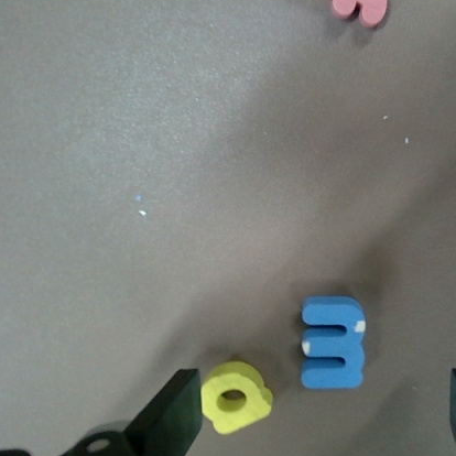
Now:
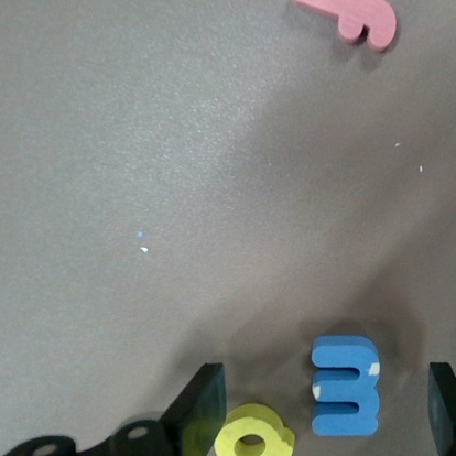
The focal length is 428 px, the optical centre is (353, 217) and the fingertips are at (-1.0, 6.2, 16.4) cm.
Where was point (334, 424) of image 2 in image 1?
[322, 378]
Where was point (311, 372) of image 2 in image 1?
[301, 329]
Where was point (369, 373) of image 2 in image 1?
[355, 331]
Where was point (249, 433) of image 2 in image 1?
[232, 388]
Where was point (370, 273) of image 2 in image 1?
[358, 238]
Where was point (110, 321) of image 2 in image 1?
[109, 281]
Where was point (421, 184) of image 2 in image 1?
[406, 155]
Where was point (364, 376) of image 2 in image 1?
[350, 333]
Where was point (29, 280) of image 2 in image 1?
[28, 241]
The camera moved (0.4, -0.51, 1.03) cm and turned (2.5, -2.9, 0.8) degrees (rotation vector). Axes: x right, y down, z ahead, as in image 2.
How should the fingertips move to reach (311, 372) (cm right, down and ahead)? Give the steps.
Match in image 1: (301, 329)
Lens distortion: small
Without the rotation = (301, 329) rotated by (-2.5, 2.9, -0.8) degrees = (324, 349)
Disparity in y = 349 - 372 = -23 px
Pixels from centre = 349 - 217 = 132 px
Depth = (focal length * move down - pixels from centre * move ahead) / disparity = (428 * (-0.51) - 132 * 1.03) / (-23) = (-218.28 - 135.96) / (-23) = -354.24 / (-23) = 15.4 cm
Right of the camera = (x - centre x) * depth / focal length = (311 - 353) * 15.4 / 428 = -1.5 cm
Down from the camera = (y - centre y) * depth / focal length = (372 - 217) * 15.4 / 428 = 5.6 cm
Offset = (right, down, depth) - fingertips = (-1.5, 5.6, 15.4) - (-1.0, 6.2, 16.4) = (-0.5, -0.6, -1.0) cm
Between the fingers? yes
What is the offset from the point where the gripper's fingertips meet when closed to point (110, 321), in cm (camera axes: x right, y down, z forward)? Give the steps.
Match in image 1: (109, 281)
Lens distortion: small
Without the rotation = (109, 281) rotated by (-2.5, 2.9, -0.8) degrees = (136, 301)
Disparity in x = 136 - 110 = 26 px
Pixels from centre = 136 - 353 = -217 px
Depth = (focal length * move right - pixels from centre * move ahead) / disparity = (428 * 0.4 - (-217) * 1.03) / 26 = (171.2 - (-223.51)) / 26 = 394.71 / 26 = 15.2 cm
Right of the camera = (x - centre x) * depth / focal length = (110 - 353) * 15.2 / 428 = -8.6 cm
Down from the camera = (y - centre y) * depth / focal length = (321 - 217) * 15.2 / 428 = 3.7 cm
Offset = (right, down, depth) - fingertips = (-8.6, 3.7, 15.2) - (-1.0, 6.2, 16.4) = (-7.6, -2.5, -1.2) cm
Between the fingers? no
